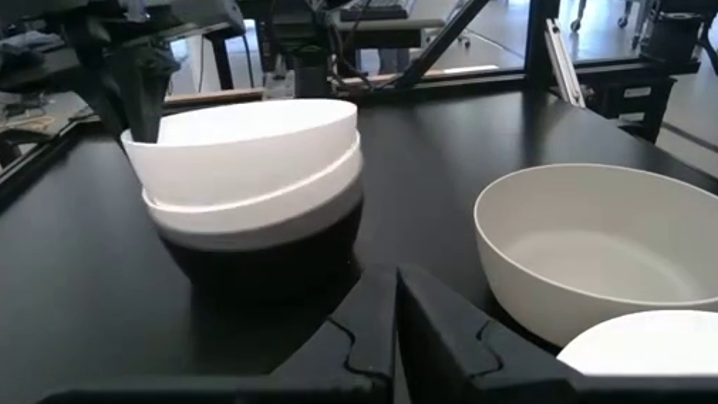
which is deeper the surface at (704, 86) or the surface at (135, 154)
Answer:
Seen from the camera, of the surface at (704, 86) and the surface at (135, 154) the further one is the surface at (704, 86).
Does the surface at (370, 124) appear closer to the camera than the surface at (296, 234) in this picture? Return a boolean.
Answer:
False
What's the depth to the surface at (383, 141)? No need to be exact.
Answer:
The depth of the surface at (383, 141) is 23 inches.
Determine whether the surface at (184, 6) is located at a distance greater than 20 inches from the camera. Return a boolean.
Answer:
False
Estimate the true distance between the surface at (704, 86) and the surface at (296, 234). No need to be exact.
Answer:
distance from the surface at (704, 86) to the surface at (296, 234) is roughly 160 inches
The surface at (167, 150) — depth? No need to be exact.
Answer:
The range from the camera to the surface at (167, 150) is 10 inches.
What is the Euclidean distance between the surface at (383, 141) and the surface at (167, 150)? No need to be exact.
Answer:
The actual distance between the surface at (383, 141) and the surface at (167, 150) is close to 14 inches.
